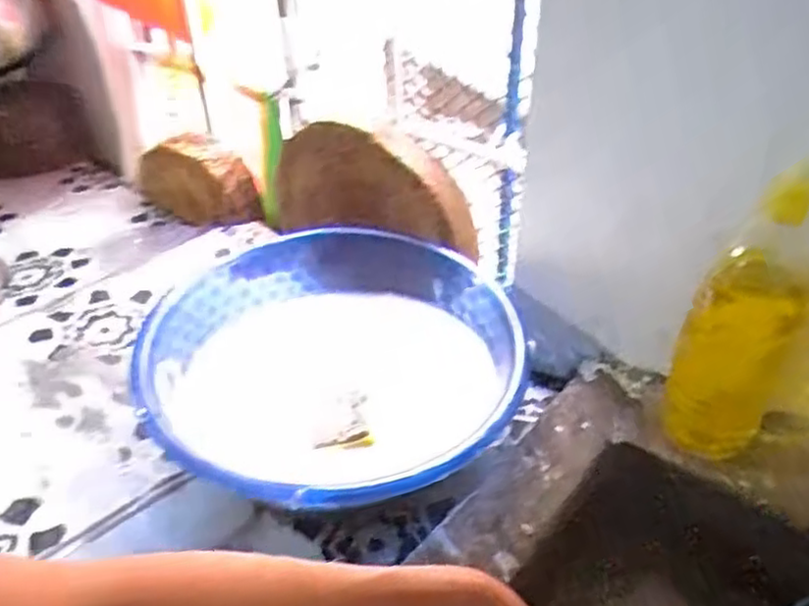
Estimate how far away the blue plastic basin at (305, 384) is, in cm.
65.6
